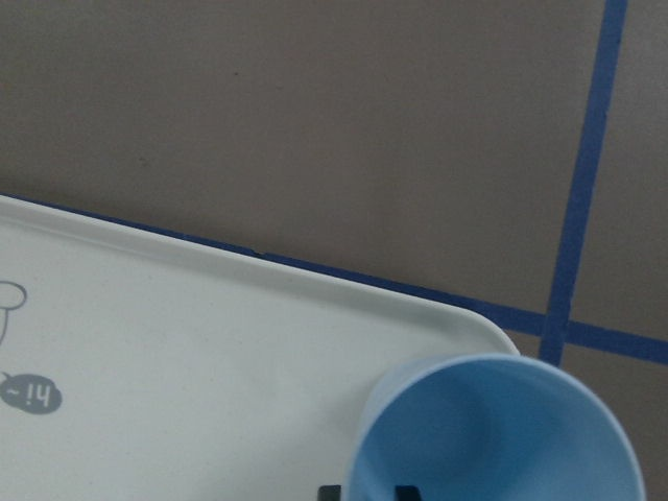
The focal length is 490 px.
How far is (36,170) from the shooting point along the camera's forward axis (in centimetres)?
22.3

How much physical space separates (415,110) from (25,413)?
220 mm

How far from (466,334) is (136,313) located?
0.145m

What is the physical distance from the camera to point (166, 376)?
212 millimetres

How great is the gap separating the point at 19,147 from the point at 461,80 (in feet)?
0.680

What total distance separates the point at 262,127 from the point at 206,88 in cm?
3.3

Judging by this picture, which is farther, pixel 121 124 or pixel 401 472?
pixel 121 124

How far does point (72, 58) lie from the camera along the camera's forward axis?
22.8 centimetres

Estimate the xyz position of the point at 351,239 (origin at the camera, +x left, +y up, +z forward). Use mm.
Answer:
(-8, 6, 218)

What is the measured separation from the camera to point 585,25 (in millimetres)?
226

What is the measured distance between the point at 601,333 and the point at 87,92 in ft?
0.848

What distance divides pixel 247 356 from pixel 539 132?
16.6 cm

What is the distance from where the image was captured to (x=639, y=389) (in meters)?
0.211

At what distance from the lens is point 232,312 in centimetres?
21.4

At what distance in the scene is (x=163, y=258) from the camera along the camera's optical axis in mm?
216

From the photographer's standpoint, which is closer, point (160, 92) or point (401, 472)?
point (401, 472)

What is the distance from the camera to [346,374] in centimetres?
21.0

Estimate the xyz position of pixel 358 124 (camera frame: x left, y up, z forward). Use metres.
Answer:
(-0.011, 0.059, 0.223)

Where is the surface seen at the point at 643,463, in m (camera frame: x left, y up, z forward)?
(-0.134, -0.091, 0.209)

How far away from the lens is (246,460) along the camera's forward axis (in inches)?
8.20
